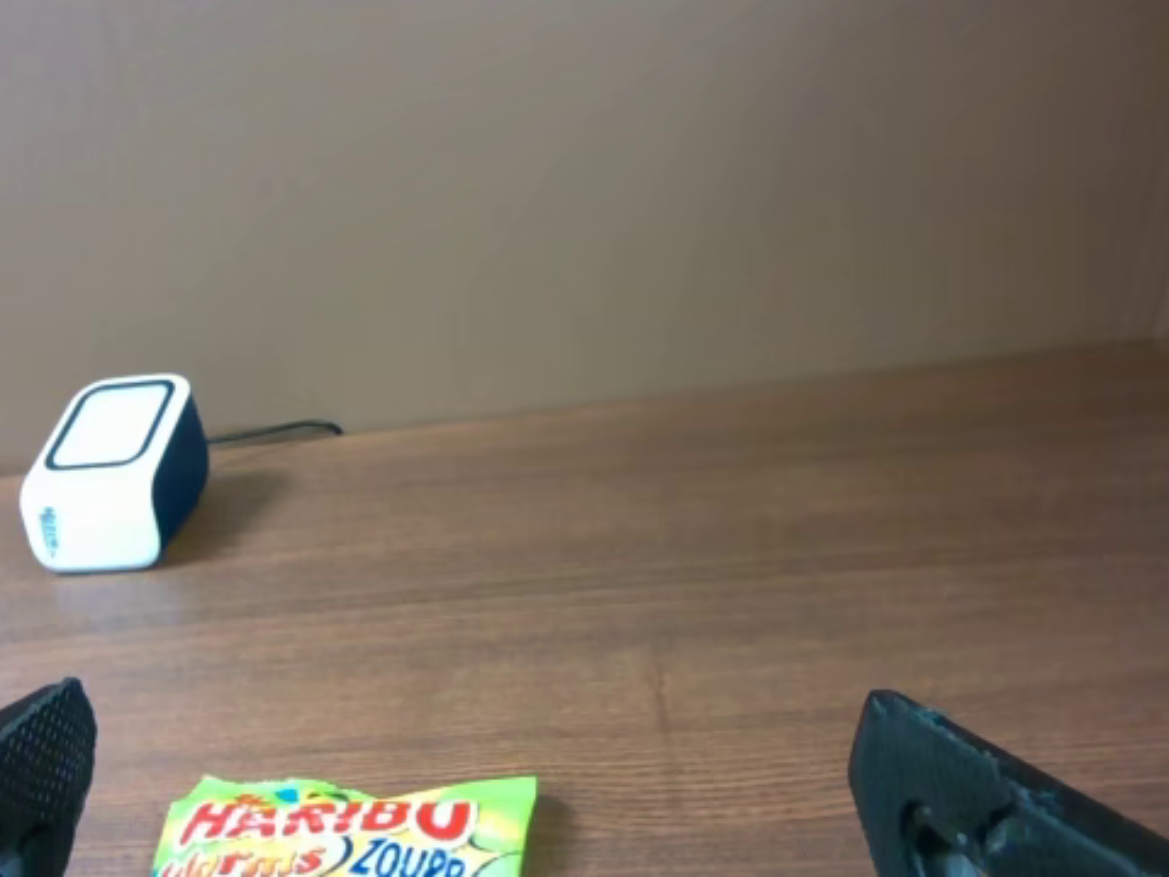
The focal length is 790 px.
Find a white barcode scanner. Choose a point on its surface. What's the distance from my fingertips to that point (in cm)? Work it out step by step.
Where the fingertips would meet: pixel (471, 725), depth ≈ 9.5 cm
White barcode scanner: pixel (120, 473), depth ≈ 48.2 cm
Ahead = object depth − fingertip depth = 48.2 − 9.5 = 38.7 cm
Right of the fingertips ≈ -21.5 cm
Down from the fingertips ≈ -1.1 cm
Straight-line distance = √(ahead² + right² + down²) = √(38.7² + (-21.5)² + (-1.1)²) = 44.3 cm
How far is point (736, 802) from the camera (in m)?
0.29
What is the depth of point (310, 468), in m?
0.60
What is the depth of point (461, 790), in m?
0.28
